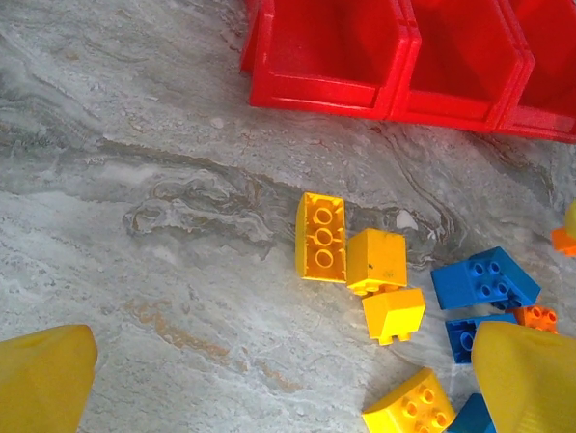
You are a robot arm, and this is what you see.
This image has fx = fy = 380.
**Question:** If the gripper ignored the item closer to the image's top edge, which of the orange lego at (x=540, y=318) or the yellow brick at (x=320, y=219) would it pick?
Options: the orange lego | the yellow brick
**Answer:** the orange lego

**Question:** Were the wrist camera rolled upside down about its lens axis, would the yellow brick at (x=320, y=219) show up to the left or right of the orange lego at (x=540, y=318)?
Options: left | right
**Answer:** right

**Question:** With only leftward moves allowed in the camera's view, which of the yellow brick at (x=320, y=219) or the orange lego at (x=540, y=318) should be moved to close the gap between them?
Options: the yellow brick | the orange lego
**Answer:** the orange lego

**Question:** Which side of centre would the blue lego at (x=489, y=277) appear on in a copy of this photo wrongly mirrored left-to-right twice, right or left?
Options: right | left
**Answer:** right

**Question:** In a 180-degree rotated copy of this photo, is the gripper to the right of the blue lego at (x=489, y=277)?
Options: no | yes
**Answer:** yes

